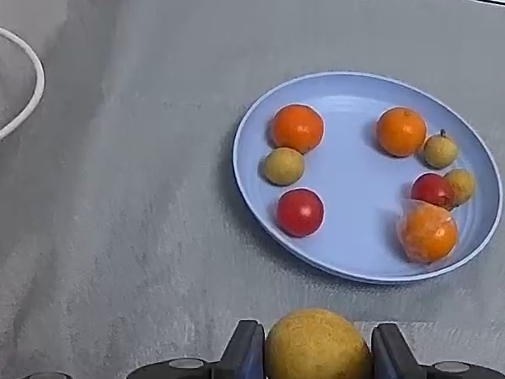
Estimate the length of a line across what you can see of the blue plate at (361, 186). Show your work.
Real size ≈ 19.8 cm
Opposite edges: (243, 116), (488, 239)
Apparent size = sqrt((488 - 243)^2 + (239 - 116)^2) = 274 px
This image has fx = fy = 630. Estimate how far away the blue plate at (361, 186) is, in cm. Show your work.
Depth = focal length * real size / apparent size = 630 * 19.8 / 274 = 45.5 cm
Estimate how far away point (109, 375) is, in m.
0.340
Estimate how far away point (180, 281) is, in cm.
38.7
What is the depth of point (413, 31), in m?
0.612
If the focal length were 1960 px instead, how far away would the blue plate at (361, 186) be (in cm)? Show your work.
Depth = focal length * real size / apparent size = 1960 * 19.8 / 274 = 141.6 cm
